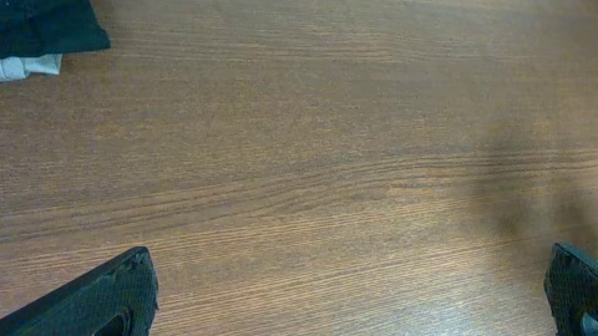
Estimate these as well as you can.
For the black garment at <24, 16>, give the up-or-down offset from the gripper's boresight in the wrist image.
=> Up: 0.9 cm
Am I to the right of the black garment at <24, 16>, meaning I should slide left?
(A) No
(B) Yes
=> B
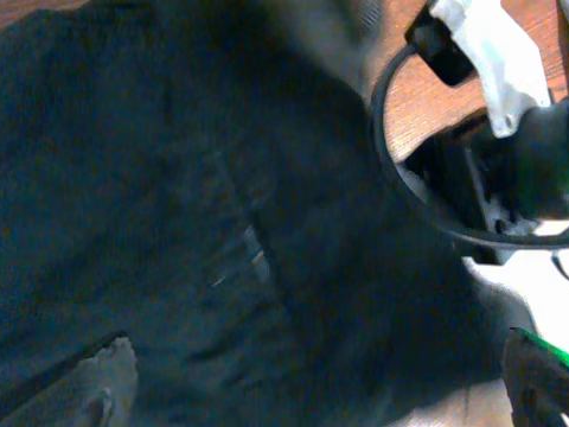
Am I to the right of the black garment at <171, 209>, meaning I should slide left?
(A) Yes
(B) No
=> A
